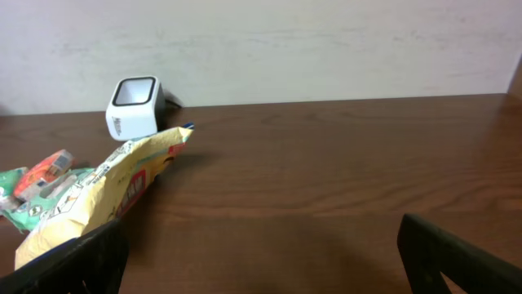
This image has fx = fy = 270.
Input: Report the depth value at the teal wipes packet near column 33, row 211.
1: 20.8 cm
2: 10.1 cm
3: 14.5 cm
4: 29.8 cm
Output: 4
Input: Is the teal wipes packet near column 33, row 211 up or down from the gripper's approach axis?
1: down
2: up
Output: 1
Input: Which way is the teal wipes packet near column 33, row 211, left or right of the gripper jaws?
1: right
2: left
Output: 2
